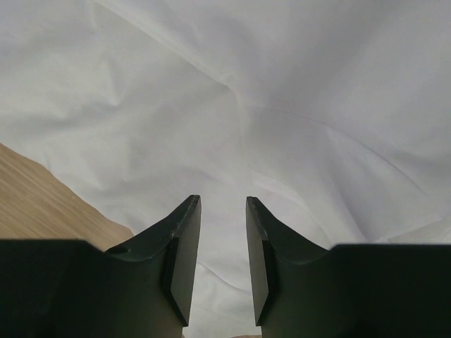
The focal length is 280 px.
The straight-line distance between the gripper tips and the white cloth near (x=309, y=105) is 105 mm.
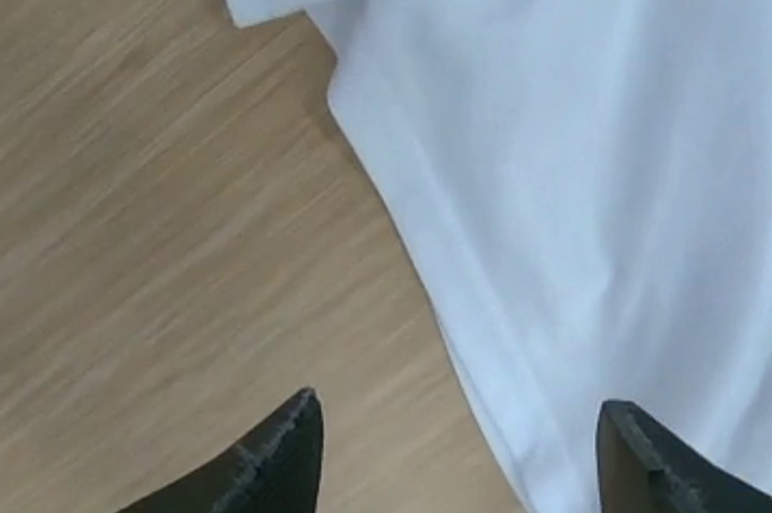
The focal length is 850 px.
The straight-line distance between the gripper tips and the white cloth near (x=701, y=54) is 166 mm.
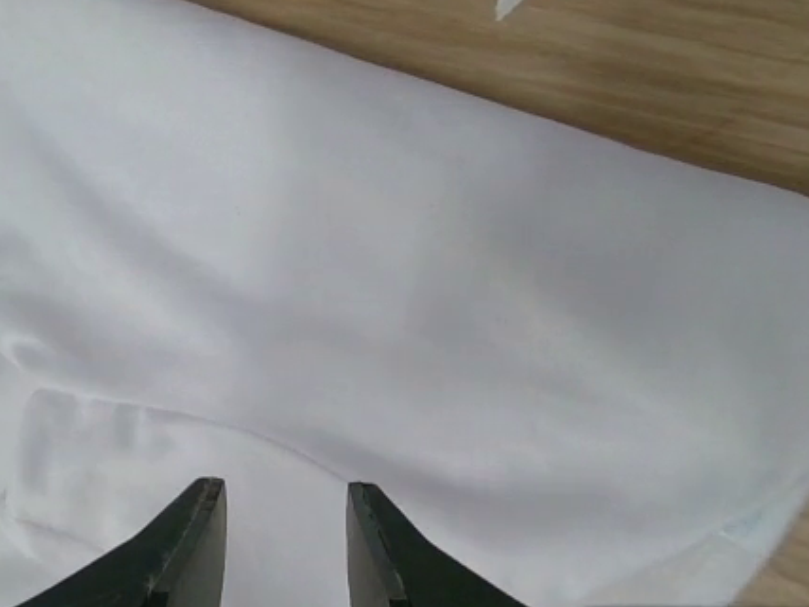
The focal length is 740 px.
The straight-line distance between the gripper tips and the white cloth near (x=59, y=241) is 151 mm.
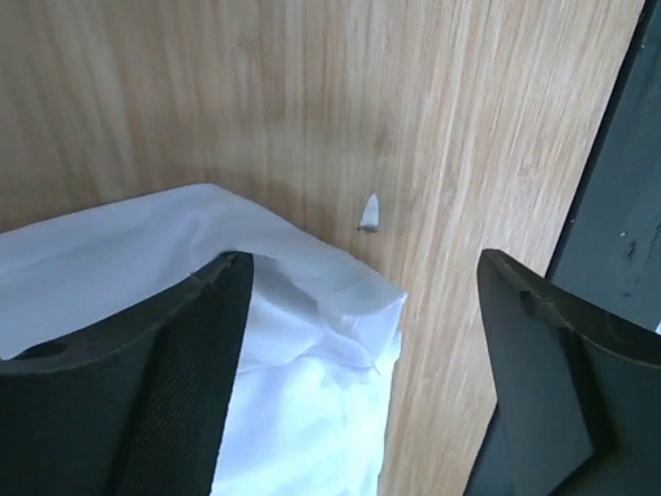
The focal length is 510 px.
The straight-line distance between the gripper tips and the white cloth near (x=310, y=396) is 78 mm.
